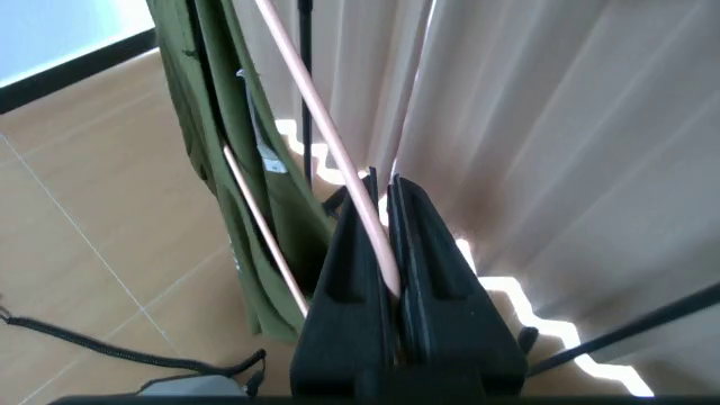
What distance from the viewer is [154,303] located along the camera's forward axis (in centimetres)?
102.7

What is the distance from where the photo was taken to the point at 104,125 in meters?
1.353

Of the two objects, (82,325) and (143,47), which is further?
(143,47)

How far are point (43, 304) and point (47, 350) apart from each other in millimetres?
136

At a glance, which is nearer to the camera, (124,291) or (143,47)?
(124,291)

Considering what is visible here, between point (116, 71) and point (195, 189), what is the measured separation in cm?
71.6

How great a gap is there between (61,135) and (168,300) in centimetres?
81.3

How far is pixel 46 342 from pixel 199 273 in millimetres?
408

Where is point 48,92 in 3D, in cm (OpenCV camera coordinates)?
(-121.3, -43.9, 141.2)

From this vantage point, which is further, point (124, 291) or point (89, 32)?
point (89, 32)

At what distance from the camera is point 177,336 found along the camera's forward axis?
98.2cm

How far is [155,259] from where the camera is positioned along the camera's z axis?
1095mm

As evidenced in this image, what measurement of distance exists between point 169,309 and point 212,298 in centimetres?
11.8

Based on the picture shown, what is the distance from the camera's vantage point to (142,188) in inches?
48.06

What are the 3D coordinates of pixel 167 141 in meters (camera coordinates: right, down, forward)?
(-0.696, -0.231, 1.323)

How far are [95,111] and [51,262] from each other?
0.621m

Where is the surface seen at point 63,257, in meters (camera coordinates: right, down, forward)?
(-0.882, 0.157, 1.081)

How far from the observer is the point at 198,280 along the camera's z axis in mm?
1063

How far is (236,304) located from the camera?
1.035 meters

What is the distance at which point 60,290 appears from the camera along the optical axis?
102.7cm

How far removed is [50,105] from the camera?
1.390 m
